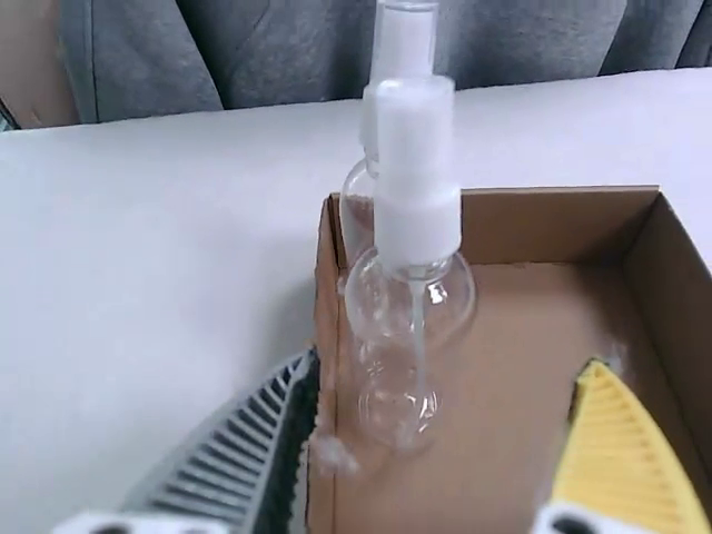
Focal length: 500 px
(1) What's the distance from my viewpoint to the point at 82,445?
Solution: about 228 mm
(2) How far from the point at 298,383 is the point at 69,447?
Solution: about 177 mm
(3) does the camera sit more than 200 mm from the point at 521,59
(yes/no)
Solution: yes
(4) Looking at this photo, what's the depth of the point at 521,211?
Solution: about 247 mm
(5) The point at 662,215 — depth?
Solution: about 235 mm
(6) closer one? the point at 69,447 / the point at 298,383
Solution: the point at 298,383
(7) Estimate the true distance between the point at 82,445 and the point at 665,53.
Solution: about 473 mm
